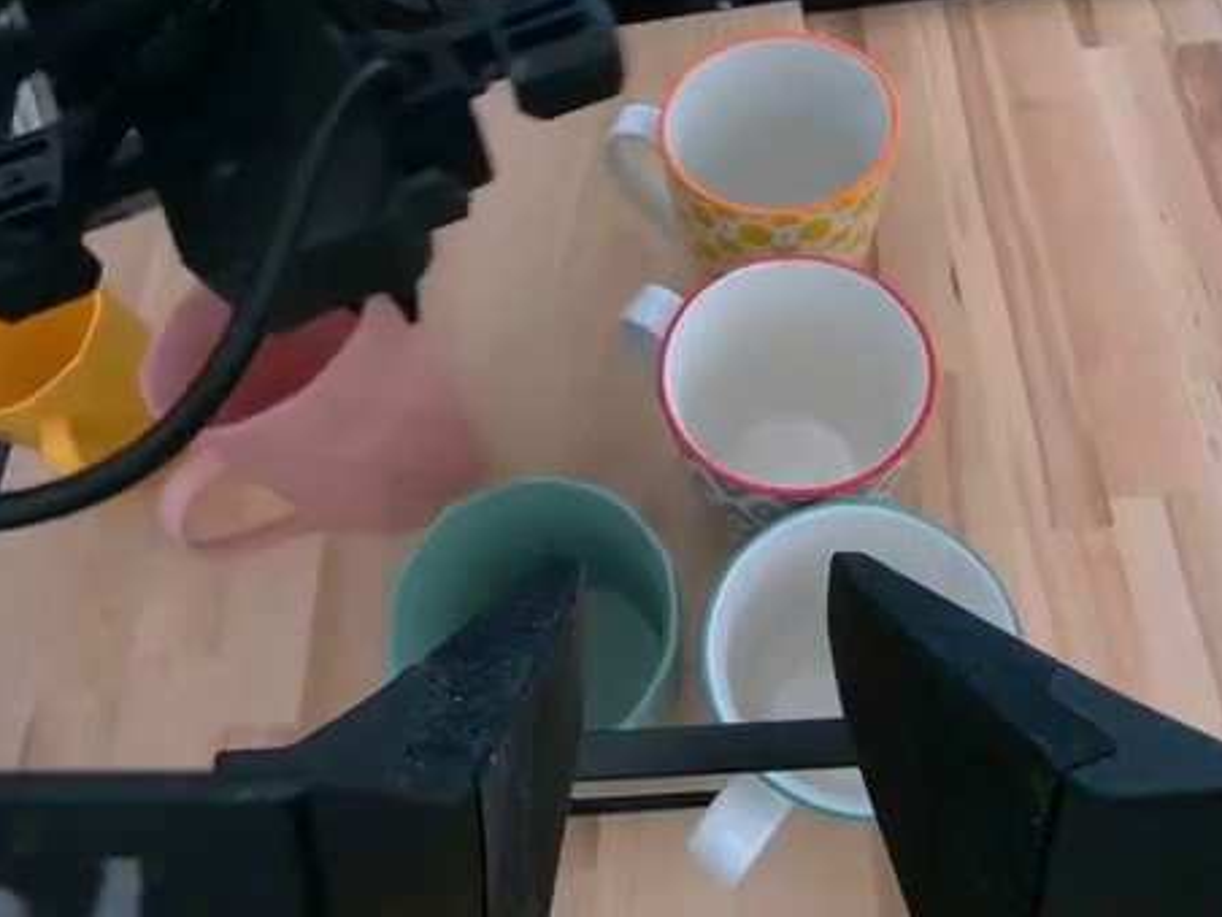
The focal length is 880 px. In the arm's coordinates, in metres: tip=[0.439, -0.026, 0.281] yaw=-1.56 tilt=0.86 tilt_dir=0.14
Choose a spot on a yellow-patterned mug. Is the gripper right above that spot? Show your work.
Yellow-patterned mug: pixel (769, 133)
Spot straight below the gripper: (744, 729)
Gap right in the image: about 0.021 m
Gap up in the image: about 0.234 m
Image right, in the arm's axes = (cos(yaw), sin(yaw)) = (cos(-1.56), sin(-1.56)) = (0.011, -1.000)
Image up, in the arm's axes = (-sin(yaw), cos(yaw)) = (1.000, 0.011)
Move = gap right * image right + gap up * image up = 0.021 * (0.011, -1.000) + 0.234 * (1.000, 0.011) = (0.234, -0.018) m
New position = tip + move = (0.439, -0.026) + (0.234, -0.018) = (0.673, -0.044) m
Length of the move = sqrt(0.234^2 + (-0.018)^2) = 0.235 m
Lined up (within 0.02 m)? 0.235 >= 0.02, so no
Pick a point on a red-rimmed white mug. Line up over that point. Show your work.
Red-rimmed white mug: pixel (788, 353)
Spot straight below the gripper: (744, 729)
Gap right in the image: about 0.022 m
Gap up in the image: about 0.144 m
Image right, in the arm's axes = (cos(yaw), sin(yaw)) = (cos(-1.56), sin(-1.56)) = (0.011, -1.000)
Image up, in the arm's axes = (-sin(yaw), cos(yaw)) = (1.000, 0.011)
Move = gap right * image right + gap up * image up = 0.022 * (0.011, -1.000) + 0.144 * (1.000, 0.011) = (0.144, -0.020) m
New position = tip + move = (0.439, -0.026) + (0.144, -0.020) = (0.583, -0.046) m
Length of the move = sqrt(0.144^2 + (-0.020)^2) = 0.145 m
Already lined up (within 0.02 m)? 0.145 >= 0.02, so no
